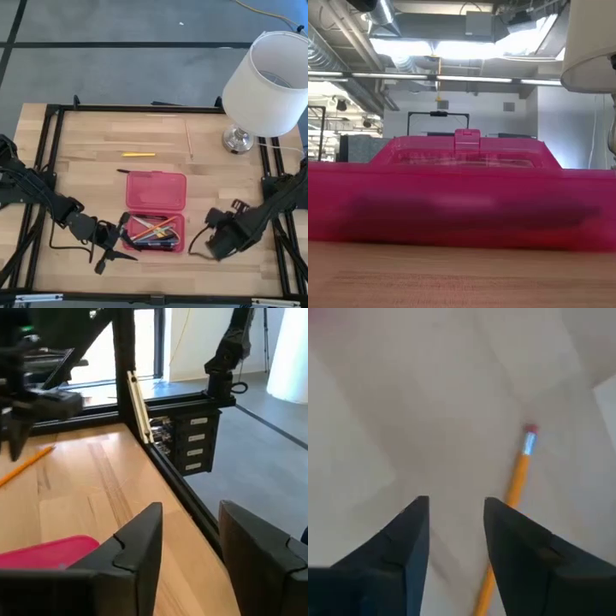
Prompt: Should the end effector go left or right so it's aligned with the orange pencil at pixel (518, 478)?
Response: right

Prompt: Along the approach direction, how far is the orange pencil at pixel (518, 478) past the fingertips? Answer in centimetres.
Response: 8.0

